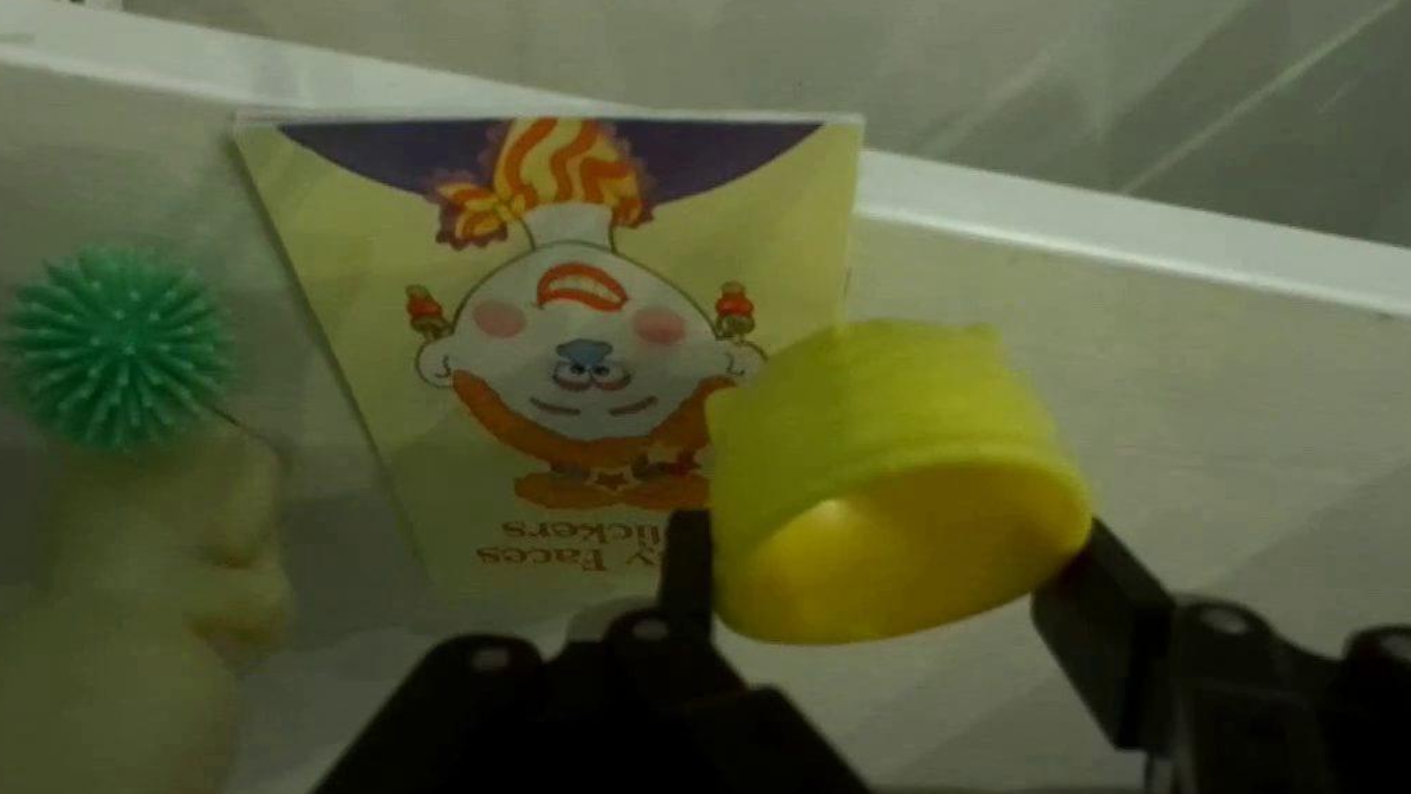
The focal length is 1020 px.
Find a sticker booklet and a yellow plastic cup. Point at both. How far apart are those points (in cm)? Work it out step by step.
Sticker booklet: at (561, 338), depth: about 20.0 cm
Yellow plastic cup: at (874, 403), depth: about 13.4 cm
Gap across the image: about 5.2 cm
Depth gap = 20.0 - 13.4 = 6.6 cm
Distance = sqrt(gap across the image^2 + depth gap^2) = sqrt(5.2^2 + 6.6^2) = 8.4 cm
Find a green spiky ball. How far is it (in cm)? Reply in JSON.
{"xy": [120, 349], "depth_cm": 17.3}
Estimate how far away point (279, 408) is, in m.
0.222
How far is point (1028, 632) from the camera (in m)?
0.292
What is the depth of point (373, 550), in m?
0.269
